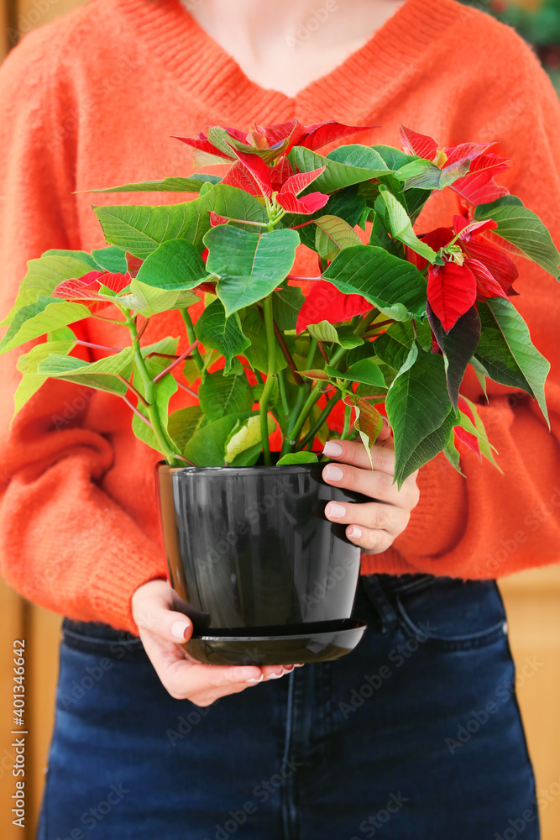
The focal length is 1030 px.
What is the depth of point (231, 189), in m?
0.628
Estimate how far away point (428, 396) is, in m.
0.635
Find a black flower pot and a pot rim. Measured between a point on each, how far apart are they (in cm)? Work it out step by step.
Black flower pot: pixel (259, 563), depth: about 70.8 cm
Pot rim: pixel (238, 469), depth: about 68.8 cm
Gap in the image plane: about 6.7 cm
Depth gap = 70.8 - 68.8 = 2.0 cm
Total distance = sqrt(gap in the image plane^2 + depth gap^2) = sqrt(6.7^2 + 2.0^2) = 7.0 cm
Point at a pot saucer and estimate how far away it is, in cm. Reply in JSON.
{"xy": [278, 647], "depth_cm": 71.7}
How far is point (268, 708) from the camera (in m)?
0.998
